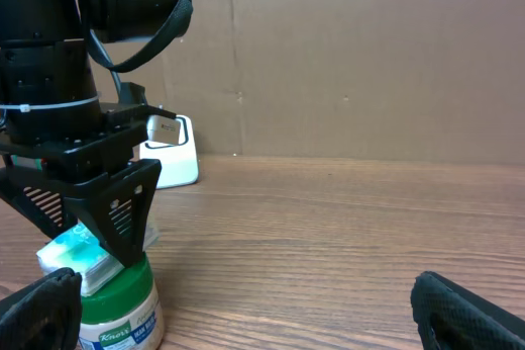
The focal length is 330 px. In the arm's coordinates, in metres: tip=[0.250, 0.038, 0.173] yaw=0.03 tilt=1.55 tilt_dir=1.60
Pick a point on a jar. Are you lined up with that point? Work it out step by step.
Jar: at (121, 323)
Going straight down, the gripper lands: below the picture
Error right in the picture ≈ -0.107 m
Error up in the picture ≈ 0.096 m
Picture right, in the arm's axes = (cos(yaw), sin(yaw)) = (cos(0.03), sin(0.03)) = (1.000, 0.030)
Picture up, in the arm's axes = (-sin(yaw), cos(yaw)) = (-0.030, 1.000)
Move = error right × picture right + error up × picture up = -0.107 × (1.000, 0.030) + 0.096 × (-0.030, 1.000) = (-0.110, 0.093) m
Target = tip + move = (0.250, 0.038) + (-0.110, 0.093) = (0.140, 0.131) m
Length of the move = √((-0.110)² + 0.093²) = 0.144 m
Lined up (within 0.02 m)? 0.144 ≥ 0.02, so no
